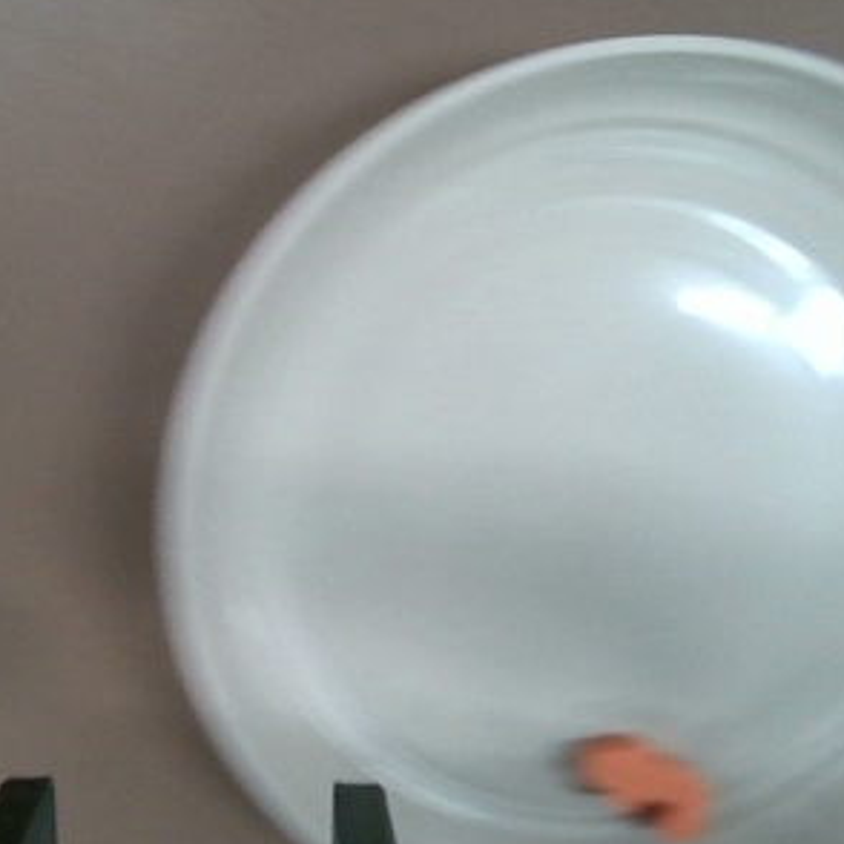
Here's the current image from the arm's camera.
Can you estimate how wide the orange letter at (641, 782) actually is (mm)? 20
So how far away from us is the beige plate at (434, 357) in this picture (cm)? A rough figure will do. 24
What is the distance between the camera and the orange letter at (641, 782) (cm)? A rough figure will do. 26
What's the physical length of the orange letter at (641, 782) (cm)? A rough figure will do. 4
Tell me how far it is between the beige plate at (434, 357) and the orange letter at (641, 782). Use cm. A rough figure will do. 11
